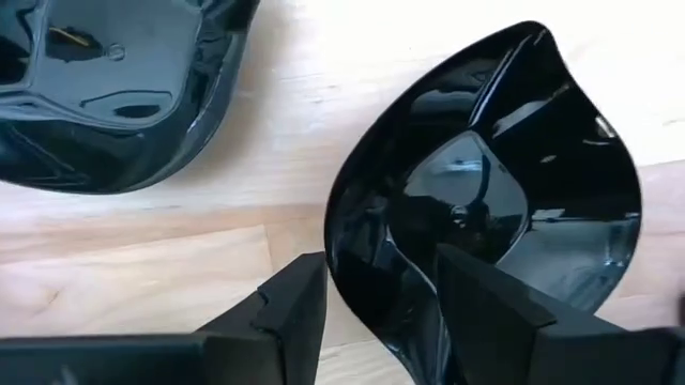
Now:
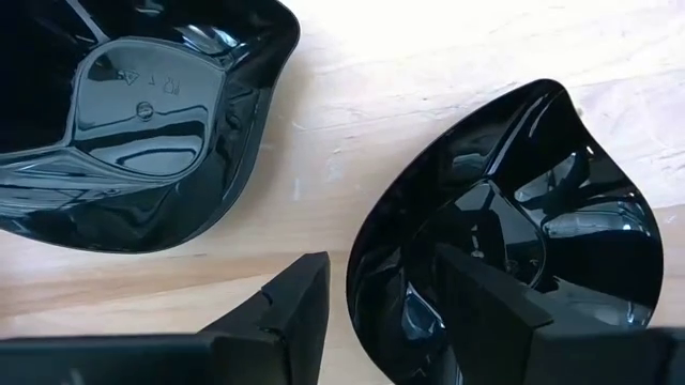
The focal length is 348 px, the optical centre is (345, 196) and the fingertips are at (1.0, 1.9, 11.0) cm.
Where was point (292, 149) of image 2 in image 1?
[270, 97]
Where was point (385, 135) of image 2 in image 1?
[367, 84]
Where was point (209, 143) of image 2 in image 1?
[182, 86]
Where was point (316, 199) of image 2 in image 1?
[294, 150]
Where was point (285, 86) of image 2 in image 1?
[263, 31]
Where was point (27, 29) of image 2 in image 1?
out of view
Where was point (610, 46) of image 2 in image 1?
out of view
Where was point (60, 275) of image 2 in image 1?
[28, 224]
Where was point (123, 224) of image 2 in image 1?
[86, 168]
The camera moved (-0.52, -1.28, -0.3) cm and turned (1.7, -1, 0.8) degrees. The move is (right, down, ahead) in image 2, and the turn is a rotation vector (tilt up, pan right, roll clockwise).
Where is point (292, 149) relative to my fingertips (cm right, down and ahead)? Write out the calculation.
Same point in image 1: (270, 97)
Lens distortion: small
With the camera's turn undone = (270, 97) rotated by (-1.7, 1, -0.8) degrees = (276, 109)
Disparity in y = 109 − 149 = -40 px
Pixels from centre = 109 − 196 = -87 px
Depth = (focal length × move down − pixels from centre × move ahead) / disparity = (348 × (-1.28) − (-87) × (-0.3)) / (-40) = (-445.44 − 26.1) / (-40) = -471.54 / (-40) = 11.8 cm
Right of the camera = (x − centre x) × depth / focal length = (292 − 345) × 11.8 / 348 = -1.8 cm
Down from the camera = (y − centre y) × depth / focal length = (149 − 196) × 11.8 / 348 = -1.6 cm
Offset = (right, down, depth) − fingertips = (-1.8, -1.6, 11.8) − (1.0, 1.9, 11.0) = (-2.8, -3.5, 0.8) cm
Is that point where the fingertips would close? no
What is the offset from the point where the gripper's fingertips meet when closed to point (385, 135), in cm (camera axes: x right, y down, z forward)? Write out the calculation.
Same point in image 1: (367, 84)
Lens distortion: small
With the camera's turn undone = (367, 84) rotated by (-1.7, 1, -0.8) degrees = (371, 95)
Disparity in y = 95 − 135 = -40 px
Pixels from centre = 95 − 196 = -101 px
Depth = (focal length × move down − pixels from centre × move ahead) / disparity = (348 × (-1.28) − (-101) × (-0.3)) / (-40) = (-445.44 − 30.3) / (-40) = -475.74 / (-40) = 11.9 cm
Right of the camera = (x − centre x) × depth / focal length = (385 − 345) × 11.9 / 348 = 1.4 cm
Down from the camera = (y − centre y) × depth / focal length = (135 − 196) × 11.9 / 348 = -2.1 cm
Offset = (right, down, depth) − fingertips = (1.4, -2.1, 11.9) − (1.0, 1.9, 11.0) = (0.4, -4.0, 0.9) cm
Is that point where the fingertips would close? no
